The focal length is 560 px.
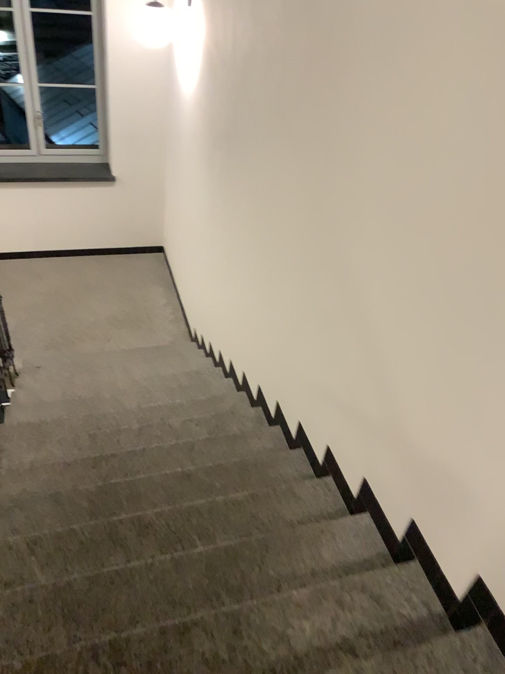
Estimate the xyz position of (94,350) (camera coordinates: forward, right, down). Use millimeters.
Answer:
(4930, -1383, 180)

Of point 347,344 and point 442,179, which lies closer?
point 442,179

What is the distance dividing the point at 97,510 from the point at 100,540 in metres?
0.23

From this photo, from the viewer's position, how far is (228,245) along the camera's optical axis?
3973 millimetres

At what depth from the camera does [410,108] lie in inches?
69.4

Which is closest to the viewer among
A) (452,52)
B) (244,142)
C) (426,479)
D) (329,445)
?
(452,52)

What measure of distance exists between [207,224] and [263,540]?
291 centimetres

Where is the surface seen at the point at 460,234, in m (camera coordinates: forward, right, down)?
(1.59, 0.59, -0.27)

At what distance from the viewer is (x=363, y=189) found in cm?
210

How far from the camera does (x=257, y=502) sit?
8.00ft

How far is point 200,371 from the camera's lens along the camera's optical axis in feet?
14.6

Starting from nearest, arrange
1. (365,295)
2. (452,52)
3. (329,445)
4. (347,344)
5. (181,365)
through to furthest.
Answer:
(452,52), (365,295), (347,344), (329,445), (181,365)

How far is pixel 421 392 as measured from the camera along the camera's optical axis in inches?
73.2

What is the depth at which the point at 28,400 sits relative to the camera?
3.89 meters

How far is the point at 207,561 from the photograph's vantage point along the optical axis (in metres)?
2.05

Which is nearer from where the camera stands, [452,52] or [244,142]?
[452,52]

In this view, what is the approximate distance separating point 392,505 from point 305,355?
909 millimetres

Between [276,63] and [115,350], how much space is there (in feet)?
9.57

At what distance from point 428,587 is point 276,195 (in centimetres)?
199

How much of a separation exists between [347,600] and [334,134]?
67.9 inches

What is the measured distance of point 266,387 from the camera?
11.3ft

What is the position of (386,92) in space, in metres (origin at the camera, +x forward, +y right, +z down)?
(1.88, 0.45, -0.80)

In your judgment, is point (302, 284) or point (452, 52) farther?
point (302, 284)
